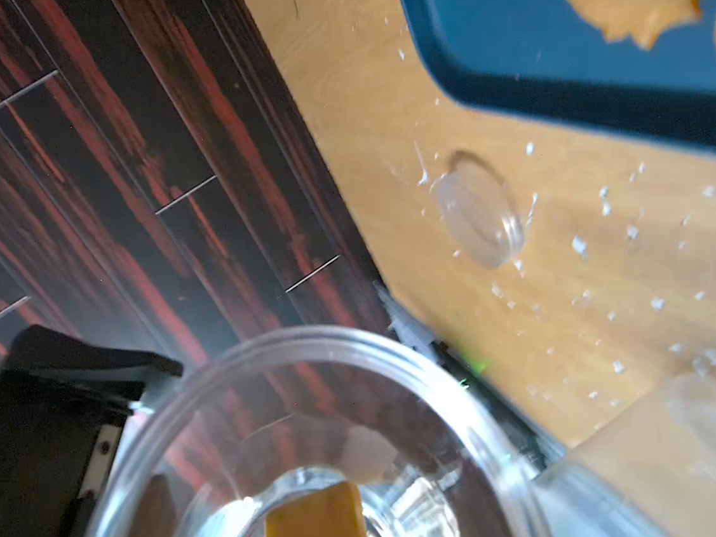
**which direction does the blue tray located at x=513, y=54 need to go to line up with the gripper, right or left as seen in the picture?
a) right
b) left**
b) left

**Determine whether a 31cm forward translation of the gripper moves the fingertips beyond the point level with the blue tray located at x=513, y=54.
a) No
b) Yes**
b) Yes

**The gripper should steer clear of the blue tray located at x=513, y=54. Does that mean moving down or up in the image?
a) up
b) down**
b) down

